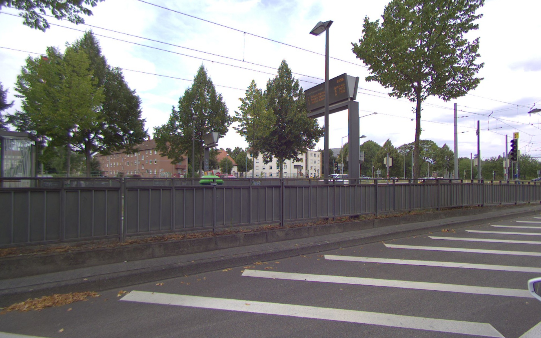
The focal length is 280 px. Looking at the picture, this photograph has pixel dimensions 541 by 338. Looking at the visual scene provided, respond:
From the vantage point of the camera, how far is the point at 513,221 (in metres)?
8.24

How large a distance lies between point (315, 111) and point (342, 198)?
8.94ft

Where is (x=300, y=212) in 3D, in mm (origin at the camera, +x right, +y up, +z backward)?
(595, -841, -5908)

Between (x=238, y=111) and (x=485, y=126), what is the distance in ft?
81.4

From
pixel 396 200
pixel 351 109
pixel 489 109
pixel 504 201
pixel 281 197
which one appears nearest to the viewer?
pixel 281 197

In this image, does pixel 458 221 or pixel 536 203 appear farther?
pixel 536 203

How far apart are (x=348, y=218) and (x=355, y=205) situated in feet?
1.48

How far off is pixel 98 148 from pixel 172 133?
7.24 m

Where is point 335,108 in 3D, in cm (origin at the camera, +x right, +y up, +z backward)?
(167, 160, -737)

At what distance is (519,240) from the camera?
20.0 feet

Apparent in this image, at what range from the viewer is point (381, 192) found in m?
7.28

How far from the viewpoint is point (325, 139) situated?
6.43m

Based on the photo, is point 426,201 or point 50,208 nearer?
point 50,208

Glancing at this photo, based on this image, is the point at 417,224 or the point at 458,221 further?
the point at 458,221

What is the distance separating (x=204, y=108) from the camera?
26.2 metres

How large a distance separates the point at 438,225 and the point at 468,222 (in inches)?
56.7

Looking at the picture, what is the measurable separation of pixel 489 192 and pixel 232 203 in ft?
33.9

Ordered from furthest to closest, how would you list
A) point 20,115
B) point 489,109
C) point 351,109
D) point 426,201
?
point 489,109 → point 20,115 → point 426,201 → point 351,109

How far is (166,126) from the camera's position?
27.5 metres

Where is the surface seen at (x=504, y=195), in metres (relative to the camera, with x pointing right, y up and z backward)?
(9.28, -0.94, -11.09)

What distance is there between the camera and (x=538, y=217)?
9.05m

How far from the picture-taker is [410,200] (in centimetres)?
786

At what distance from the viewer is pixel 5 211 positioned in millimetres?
3522
